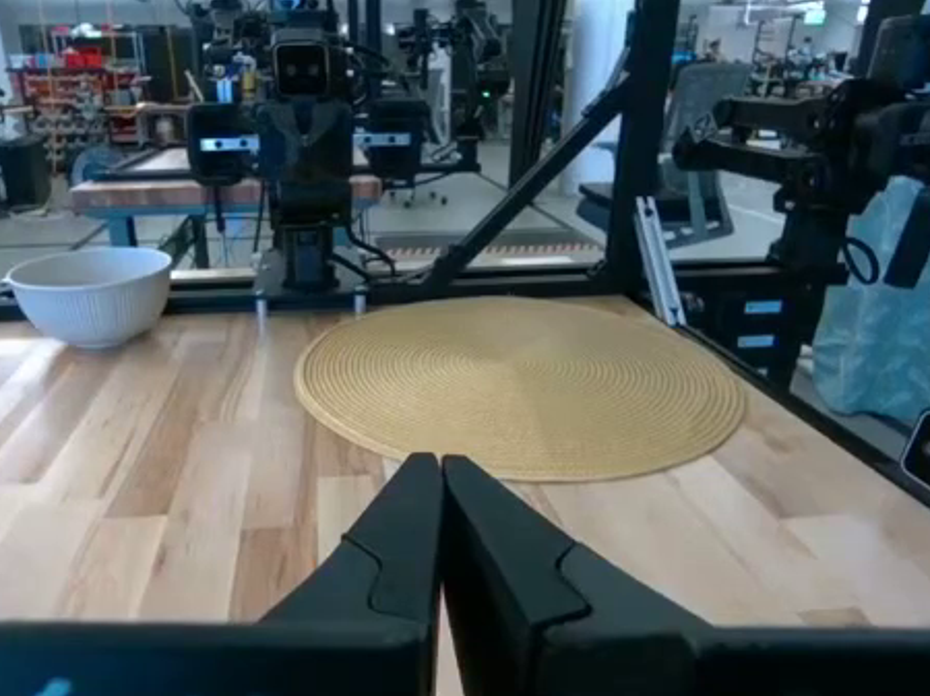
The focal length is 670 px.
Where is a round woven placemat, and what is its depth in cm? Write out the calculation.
Location: (550, 389)
Opposite edges: (299, 363), (740, 415)
Apparent size = sqrt((740 - 299)^2 + (415 - 363)^2) = 444 px
True size: about 36.7 cm
Distance from the camera = focal length * true size / apparent size = 670 * 36.7 / 444 = 55.4 cm
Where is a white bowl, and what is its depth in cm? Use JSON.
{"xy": [89, 290], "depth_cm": 60.7}
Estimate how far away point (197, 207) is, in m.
1.636
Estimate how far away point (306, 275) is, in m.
0.742
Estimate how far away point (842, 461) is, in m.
0.447
